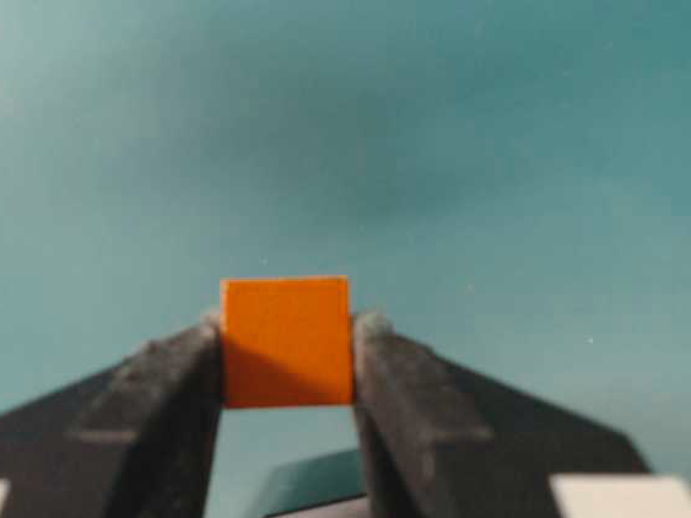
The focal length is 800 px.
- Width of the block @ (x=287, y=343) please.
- 23 mm
